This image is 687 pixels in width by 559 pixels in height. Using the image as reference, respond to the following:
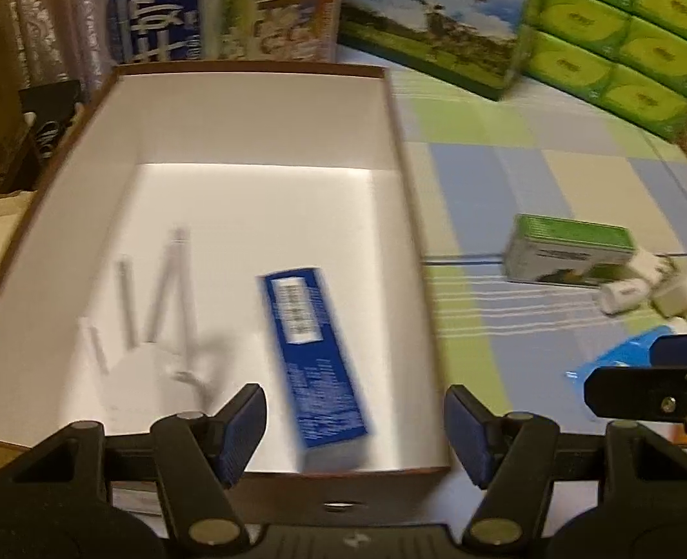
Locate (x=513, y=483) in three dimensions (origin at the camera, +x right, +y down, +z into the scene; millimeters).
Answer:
(28, 34, 72)

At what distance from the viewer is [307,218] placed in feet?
1.408

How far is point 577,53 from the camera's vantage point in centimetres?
59.2

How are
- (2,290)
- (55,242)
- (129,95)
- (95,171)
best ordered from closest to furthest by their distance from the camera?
(2,290) < (55,242) < (95,171) < (129,95)

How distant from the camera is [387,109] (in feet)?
1.186

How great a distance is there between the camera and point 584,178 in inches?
20.23

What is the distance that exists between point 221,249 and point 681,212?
0.545m

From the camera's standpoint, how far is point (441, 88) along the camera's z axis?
0.605 m

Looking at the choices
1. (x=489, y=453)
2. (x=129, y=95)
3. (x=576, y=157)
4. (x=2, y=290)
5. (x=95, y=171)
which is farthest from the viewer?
(x=576, y=157)

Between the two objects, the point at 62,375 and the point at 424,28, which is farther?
the point at 424,28

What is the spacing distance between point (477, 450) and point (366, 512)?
15.1cm

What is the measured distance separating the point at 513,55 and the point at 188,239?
45.3cm

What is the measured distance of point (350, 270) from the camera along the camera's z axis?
1.302ft

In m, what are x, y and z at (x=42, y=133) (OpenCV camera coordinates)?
(-0.907, -0.433, 1.193)

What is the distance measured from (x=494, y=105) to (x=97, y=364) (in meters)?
0.555

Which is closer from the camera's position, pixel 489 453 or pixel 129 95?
pixel 489 453

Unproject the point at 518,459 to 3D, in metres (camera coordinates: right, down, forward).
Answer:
(0.032, 0.033, 0.080)

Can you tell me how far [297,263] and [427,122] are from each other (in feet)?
0.883

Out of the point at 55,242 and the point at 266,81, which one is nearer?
the point at 55,242

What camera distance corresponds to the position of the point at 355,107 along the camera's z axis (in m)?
0.421

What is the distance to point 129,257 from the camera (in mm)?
386

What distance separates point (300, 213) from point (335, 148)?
77 mm

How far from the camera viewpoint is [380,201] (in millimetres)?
405
